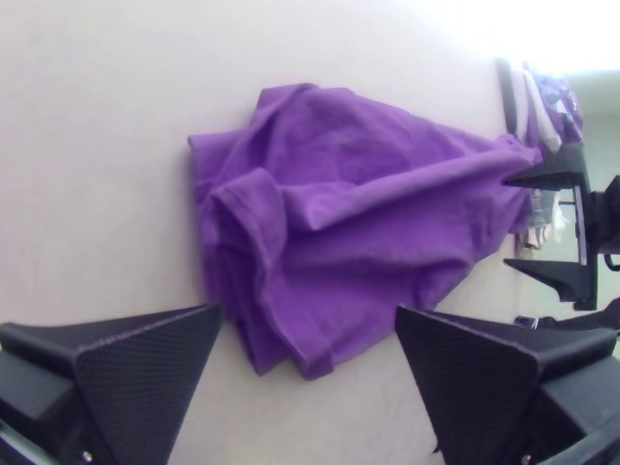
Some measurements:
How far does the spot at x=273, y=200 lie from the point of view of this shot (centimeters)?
approximately 12.6 cm
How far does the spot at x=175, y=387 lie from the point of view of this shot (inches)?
approximately 2.8 in
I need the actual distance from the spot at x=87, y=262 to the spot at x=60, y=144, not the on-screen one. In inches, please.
approximately 2.4 in
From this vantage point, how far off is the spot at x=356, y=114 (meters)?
approximately 0.160 m
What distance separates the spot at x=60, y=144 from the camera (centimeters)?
approximately 10.2 cm
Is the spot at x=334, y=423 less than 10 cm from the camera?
no
